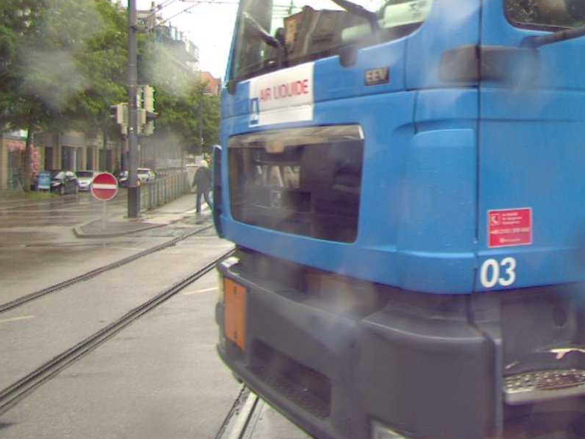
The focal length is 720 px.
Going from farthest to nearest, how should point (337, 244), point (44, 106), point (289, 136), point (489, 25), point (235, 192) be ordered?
point (44, 106), point (235, 192), point (289, 136), point (337, 244), point (489, 25)

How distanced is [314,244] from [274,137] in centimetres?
49

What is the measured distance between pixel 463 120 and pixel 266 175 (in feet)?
4.86

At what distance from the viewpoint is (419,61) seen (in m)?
2.21

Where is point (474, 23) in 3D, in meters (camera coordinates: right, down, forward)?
(0.55, -0.57, 2.11)

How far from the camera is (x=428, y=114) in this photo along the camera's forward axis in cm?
219

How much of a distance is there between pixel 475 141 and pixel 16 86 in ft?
132

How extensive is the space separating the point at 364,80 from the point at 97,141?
6880cm

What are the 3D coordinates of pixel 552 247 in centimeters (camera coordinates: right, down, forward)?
(82, 9, 219)

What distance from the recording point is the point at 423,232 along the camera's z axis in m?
2.23

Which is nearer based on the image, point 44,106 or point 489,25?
point 489,25

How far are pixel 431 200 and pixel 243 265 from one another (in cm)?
171

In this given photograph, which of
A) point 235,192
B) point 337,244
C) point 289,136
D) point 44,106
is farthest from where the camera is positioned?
point 44,106

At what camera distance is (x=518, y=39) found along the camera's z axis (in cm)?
211

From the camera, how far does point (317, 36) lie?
9.31 feet

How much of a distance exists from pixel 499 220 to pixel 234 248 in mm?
1793

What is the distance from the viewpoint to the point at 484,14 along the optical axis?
2.10m

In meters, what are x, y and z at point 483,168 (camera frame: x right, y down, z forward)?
(0.59, -0.15, 2.14)

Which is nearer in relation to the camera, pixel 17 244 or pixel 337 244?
pixel 337 244

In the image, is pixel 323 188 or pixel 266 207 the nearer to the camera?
pixel 323 188

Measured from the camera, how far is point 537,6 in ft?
6.84

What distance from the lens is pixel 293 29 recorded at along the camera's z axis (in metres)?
2.96

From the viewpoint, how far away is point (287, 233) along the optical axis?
10.1 ft
